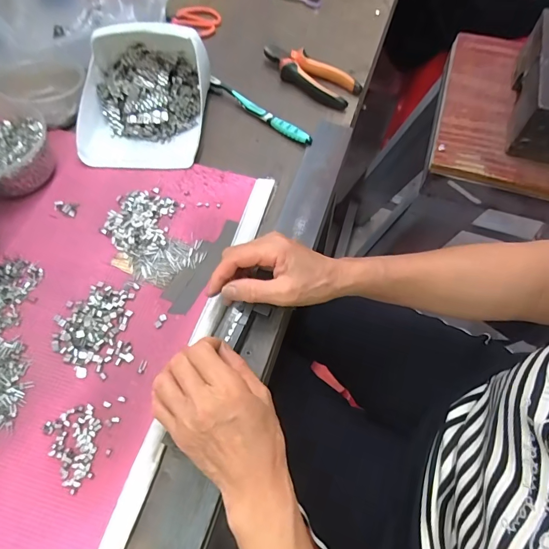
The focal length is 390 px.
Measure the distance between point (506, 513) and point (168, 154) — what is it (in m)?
0.486

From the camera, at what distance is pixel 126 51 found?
19.87 inches

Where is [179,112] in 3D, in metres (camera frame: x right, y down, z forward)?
(-0.122, -0.209, 0.499)

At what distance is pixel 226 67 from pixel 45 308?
0.450 m

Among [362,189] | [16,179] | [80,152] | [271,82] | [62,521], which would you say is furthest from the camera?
[362,189]

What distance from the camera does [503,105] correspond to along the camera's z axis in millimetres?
584

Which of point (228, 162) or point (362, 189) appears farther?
point (362, 189)

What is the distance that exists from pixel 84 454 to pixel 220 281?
19.2cm

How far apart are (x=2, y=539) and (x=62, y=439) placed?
8.1 cm

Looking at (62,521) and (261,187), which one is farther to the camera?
(261,187)

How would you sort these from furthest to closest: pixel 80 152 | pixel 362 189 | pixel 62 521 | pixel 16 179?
pixel 362 189 > pixel 80 152 > pixel 16 179 > pixel 62 521

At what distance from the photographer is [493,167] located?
52.7 centimetres

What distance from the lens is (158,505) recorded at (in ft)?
1.095

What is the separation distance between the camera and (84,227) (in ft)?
1.459

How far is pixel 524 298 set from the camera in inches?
14.38

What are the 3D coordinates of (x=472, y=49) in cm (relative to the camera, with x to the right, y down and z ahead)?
(32.8, -37.3, 64.3)

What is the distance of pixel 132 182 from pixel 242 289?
0.221 metres

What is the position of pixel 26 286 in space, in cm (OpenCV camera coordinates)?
(-26.2, 1.3, 41.0)

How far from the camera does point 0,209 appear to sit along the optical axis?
454mm

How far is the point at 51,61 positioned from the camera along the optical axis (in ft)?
1.683

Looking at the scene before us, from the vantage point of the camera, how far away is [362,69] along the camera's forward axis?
1.845 feet

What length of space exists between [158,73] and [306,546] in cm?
53.6
